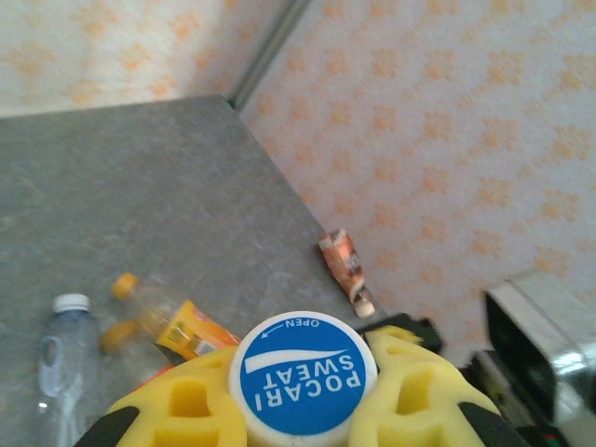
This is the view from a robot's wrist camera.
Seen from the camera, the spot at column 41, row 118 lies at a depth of 0.529 m.
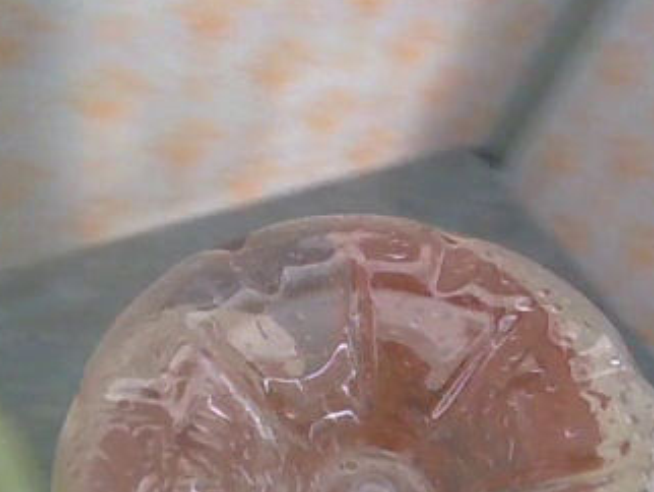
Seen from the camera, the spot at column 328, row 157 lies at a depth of 0.771 m.
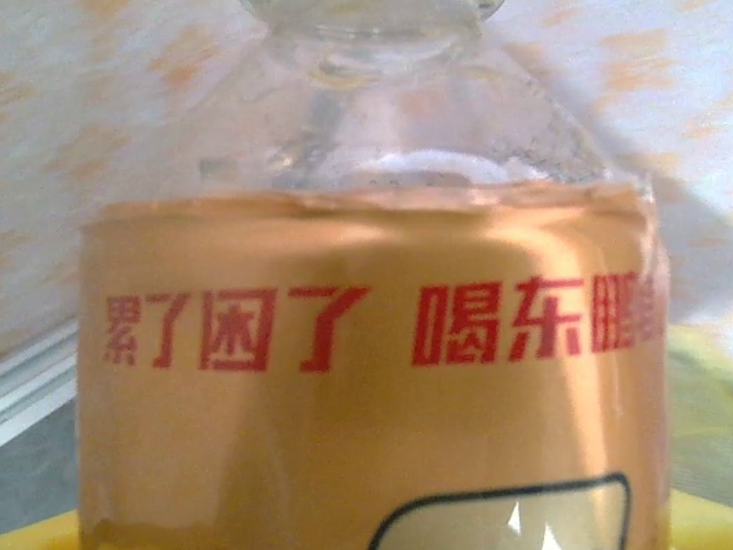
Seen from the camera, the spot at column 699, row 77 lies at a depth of 0.401 m.
